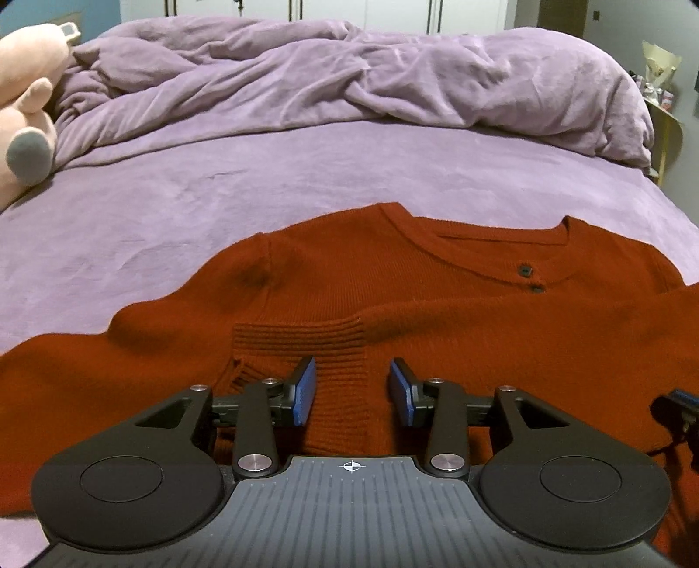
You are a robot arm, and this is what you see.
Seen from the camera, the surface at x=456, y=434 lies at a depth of 2.9 inches.
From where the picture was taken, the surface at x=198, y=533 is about 1.6 inches away.
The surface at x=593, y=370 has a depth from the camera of 6.2 inches.
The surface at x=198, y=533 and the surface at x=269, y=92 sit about 21.5 inches from each other.
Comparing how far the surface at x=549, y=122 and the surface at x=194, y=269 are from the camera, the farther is the surface at x=549, y=122.
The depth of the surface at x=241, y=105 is 17.8 inches.
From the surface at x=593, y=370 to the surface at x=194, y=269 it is 11.6 inches.
